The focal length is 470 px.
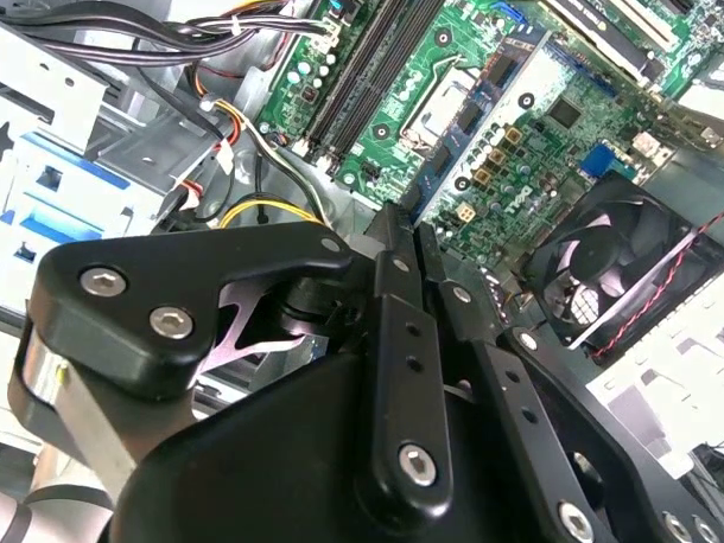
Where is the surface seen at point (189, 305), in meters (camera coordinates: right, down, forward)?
(-0.028, 0.006, 0.078)

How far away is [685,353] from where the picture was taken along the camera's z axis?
18.00 inches

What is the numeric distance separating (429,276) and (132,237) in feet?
0.245

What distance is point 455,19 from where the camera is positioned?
30.5cm

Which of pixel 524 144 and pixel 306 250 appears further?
pixel 524 144

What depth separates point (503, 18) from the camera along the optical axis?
0.302m

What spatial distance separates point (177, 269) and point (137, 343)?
2.0cm

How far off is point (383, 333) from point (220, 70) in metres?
0.309

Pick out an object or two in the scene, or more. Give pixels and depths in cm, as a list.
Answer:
- black fan (610,270): 26.9 cm

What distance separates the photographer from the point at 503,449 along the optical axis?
0.076 metres

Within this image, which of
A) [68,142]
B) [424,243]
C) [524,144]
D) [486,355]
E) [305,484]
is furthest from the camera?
[524,144]

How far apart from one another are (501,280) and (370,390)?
32.9cm

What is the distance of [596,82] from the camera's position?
32.4cm

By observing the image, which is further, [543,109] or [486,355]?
[543,109]

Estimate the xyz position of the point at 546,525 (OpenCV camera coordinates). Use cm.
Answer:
(2.5, 3.4, 6.3)

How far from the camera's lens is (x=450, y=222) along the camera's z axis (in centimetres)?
38.1

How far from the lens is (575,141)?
0.347 meters

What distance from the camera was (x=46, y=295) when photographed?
0.226 feet
